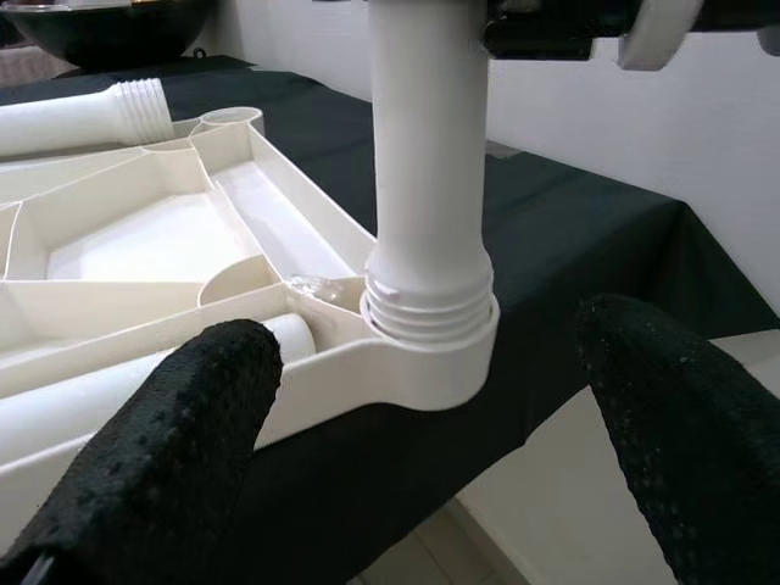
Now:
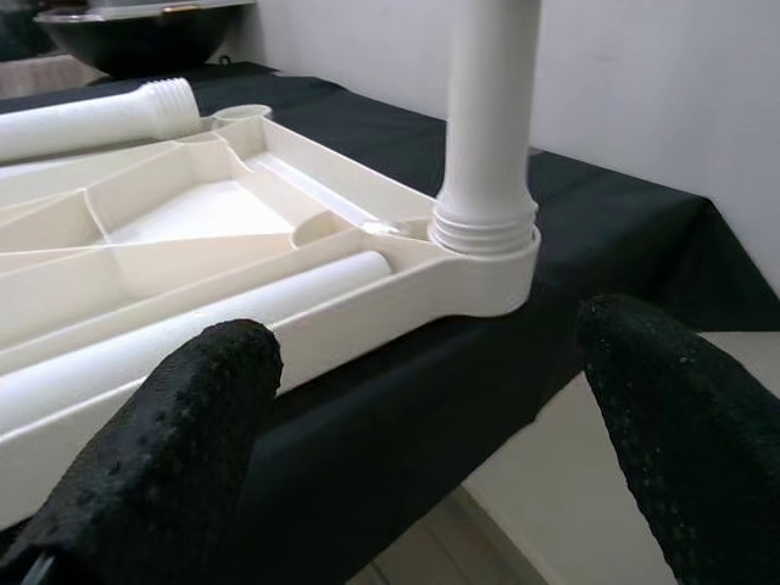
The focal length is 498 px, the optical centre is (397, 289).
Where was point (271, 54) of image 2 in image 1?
[248, 47]
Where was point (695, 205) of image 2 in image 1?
[671, 209]
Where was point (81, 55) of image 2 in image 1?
[49, 47]
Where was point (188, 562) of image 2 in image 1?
on the gripper
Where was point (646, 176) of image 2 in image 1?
[623, 178]
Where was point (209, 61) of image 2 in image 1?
[184, 54]
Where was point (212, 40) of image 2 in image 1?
[188, 32]
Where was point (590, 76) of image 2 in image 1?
[566, 75]
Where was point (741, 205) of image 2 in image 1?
[717, 209]
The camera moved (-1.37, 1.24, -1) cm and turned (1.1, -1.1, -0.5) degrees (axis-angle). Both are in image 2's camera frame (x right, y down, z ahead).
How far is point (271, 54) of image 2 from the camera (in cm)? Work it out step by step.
Match in image 1: (248, 47)
Lens distortion: small
Corrected for the turn = (248, 47) rotated by (-1.1, 1.1, 0.5) degrees = (262, 59)
Parallax in x = 262 - 271 = -9 px, too small to triangulate
Estimated depth ≈ 84.0 cm
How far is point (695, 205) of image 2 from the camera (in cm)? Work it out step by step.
Match in image 1: (671, 209)
Lens distortion: small
Corrected for the turn = (671, 209) rotated by (-1.1, 1.1, 0.5) degrees = (683, 220)
Parallax in y = 220 - 205 = 15 px
Pixels from centre = 220 - 289 = -69 px
Depth = (focal length · move down - pixels from centre · move ahead) / parallax = (498 · 1.24 - (-69) · (-1)) / 15 = (617.52 - 69) / 15 = 548.52 / 15 = 36.6 cm
